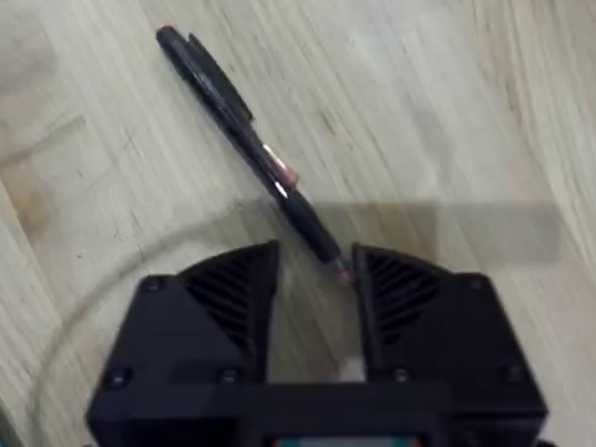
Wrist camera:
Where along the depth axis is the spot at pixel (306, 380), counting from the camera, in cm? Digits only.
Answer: 21.1
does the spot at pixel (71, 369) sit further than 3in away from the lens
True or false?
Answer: True.
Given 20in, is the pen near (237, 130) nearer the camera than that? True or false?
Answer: True.
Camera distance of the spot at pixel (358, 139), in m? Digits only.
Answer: 0.210
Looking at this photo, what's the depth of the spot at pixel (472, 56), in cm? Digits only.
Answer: 21.0
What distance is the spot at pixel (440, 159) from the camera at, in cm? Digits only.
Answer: 21.0
